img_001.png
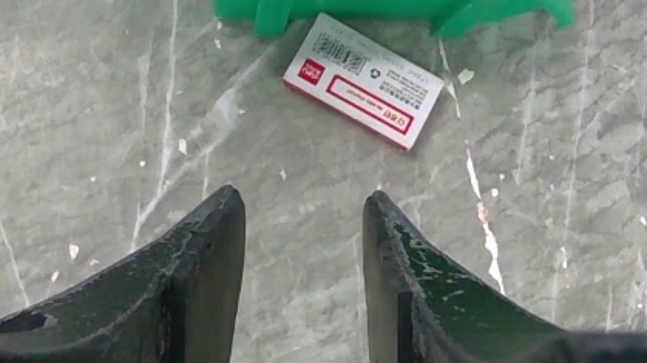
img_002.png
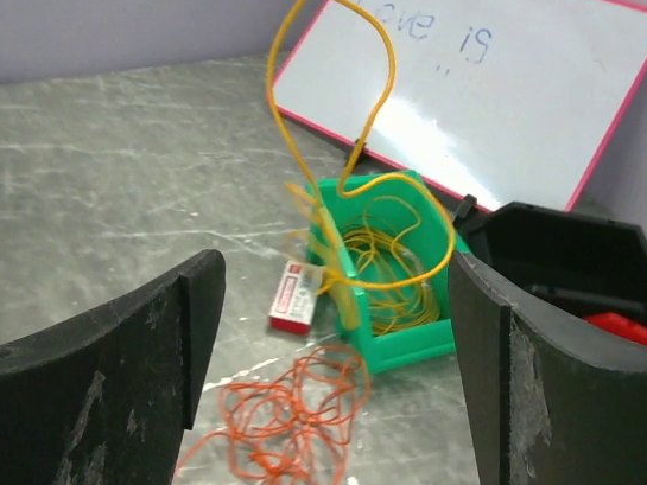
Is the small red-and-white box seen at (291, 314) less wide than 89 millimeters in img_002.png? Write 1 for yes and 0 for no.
1
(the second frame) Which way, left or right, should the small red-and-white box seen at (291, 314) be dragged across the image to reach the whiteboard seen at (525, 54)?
right
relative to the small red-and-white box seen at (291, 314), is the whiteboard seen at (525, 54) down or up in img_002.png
up
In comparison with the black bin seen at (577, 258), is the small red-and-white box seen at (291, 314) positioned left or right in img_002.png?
left
